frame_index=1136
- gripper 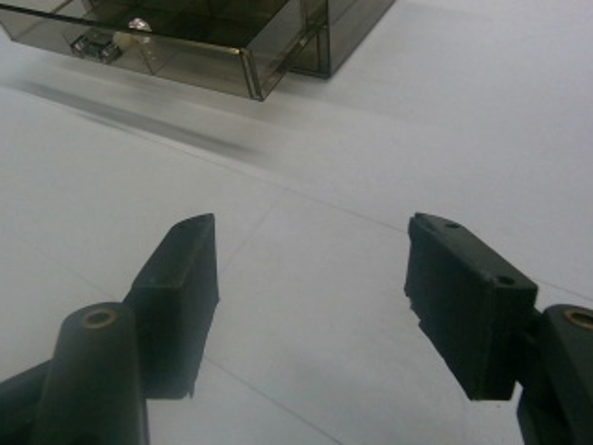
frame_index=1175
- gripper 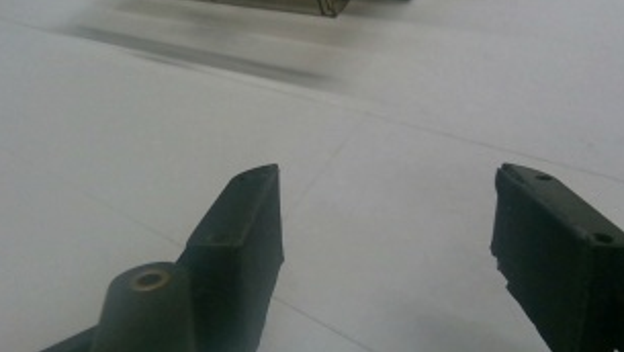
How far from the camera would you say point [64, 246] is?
19.4 cm
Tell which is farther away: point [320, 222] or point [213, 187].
Point [213, 187]
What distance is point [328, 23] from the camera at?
26.4 cm
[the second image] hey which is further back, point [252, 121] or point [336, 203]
Point [252, 121]
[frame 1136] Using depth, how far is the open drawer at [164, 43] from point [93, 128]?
9.0 cm
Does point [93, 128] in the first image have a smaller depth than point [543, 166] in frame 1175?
No
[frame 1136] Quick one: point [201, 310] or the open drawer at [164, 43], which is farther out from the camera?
The open drawer at [164, 43]
